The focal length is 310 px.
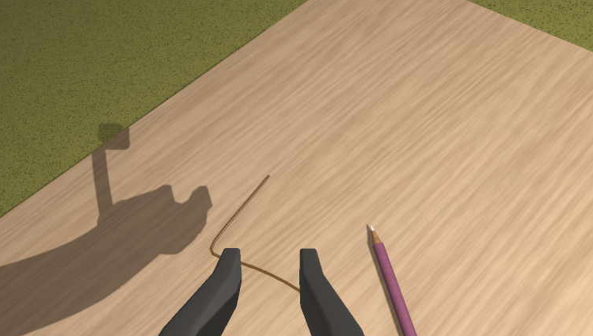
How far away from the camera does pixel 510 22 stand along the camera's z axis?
0.49 meters

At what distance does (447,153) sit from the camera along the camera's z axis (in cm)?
40.7

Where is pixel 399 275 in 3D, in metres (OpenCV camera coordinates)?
(0.114, 0.118, 0.349)

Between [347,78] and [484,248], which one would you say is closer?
[484,248]

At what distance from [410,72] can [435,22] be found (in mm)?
119

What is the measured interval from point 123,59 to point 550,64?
1933mm

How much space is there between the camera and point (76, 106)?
161.8cm

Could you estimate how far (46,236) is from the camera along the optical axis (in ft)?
1.45

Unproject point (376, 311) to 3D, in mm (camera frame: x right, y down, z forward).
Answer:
(85, 151, 337)

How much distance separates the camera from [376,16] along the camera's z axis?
0.55 meters

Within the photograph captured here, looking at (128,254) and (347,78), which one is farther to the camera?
(347,78)

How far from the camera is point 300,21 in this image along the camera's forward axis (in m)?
0.57

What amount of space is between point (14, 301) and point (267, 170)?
1.216 feet

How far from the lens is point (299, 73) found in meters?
0.51

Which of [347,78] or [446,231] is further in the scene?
[347,78]

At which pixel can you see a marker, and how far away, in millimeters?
(395, 294), 330 millimeters

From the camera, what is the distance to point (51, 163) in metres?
1.46

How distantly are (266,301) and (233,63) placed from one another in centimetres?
39.7
